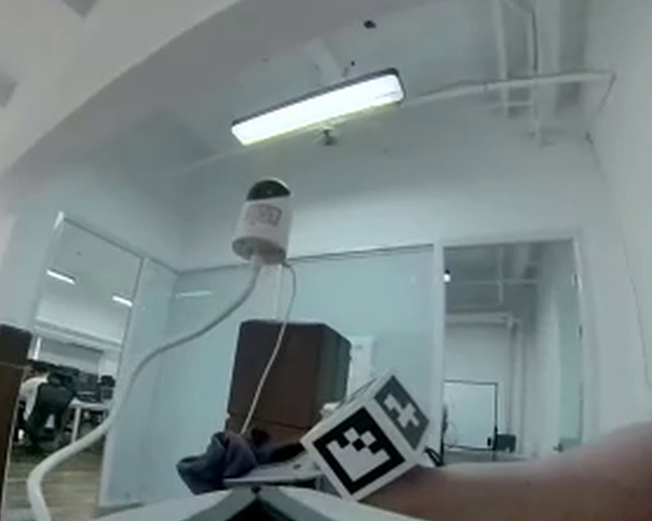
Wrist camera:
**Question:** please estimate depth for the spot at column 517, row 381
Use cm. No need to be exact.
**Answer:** 279 cm

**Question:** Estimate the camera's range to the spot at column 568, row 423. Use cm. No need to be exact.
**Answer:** 195 cm

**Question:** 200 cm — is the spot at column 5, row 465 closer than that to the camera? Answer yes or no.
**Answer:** Yes

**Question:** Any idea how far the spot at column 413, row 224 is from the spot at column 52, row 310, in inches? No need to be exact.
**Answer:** 136 in

